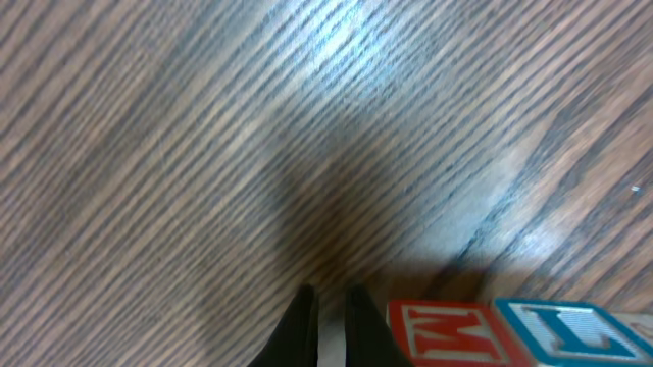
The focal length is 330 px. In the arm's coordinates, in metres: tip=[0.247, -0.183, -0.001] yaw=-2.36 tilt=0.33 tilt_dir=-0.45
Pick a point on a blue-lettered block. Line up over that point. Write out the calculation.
Blue-lettered block: at (569, 334)
Spot straight below the gripper: (327, 288)
Error right in the image ≈ 0.062 m
Error up in the image ≈ -0.001 m
Image right, in the arm's axes = (cos(yaw), sin(yaw)) = (cos(-2.36), sin(-2.36)) = (-0.710, -0.704)
Image up, in the arm's axes = (-sin(yaw), cos(yaw)) = (0.704, -0.710)
Move = error right * image right + error up * image up = 0.062 * (-0.710, -0.704) + (-0.001) * (0.704, -0.710) = (-0.045, -0.043) m
New position = tip + move = (0.247, -0.183) + (-0.045, -0.043) = (0.202, -0.226) m
Distance to move = sqrt((-0.045)^2 + (-0.043)^2) = 0.062 m
Already lined up (within 0.02 m)? 0.062 >= 0.02, so no
